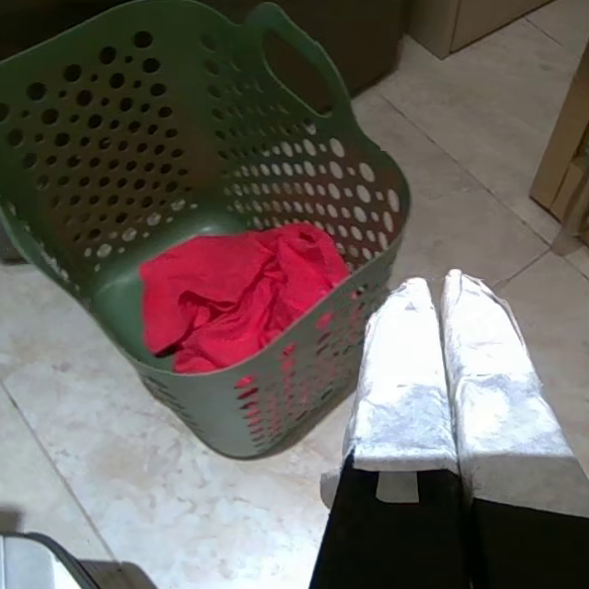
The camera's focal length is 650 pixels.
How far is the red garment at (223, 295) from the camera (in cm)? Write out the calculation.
Physical size ≈ 24.8 cm
Edges: (143, 336), (334, 241)
Size in the image = √((334 − 143)² + (336 − 241)²) = 213 px
Depth = focal length × physical size / size in the image = 650 × 24.8 / 213 = 75.7 cm
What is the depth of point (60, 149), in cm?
65.3
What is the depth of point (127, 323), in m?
0.788
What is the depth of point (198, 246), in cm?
81.1
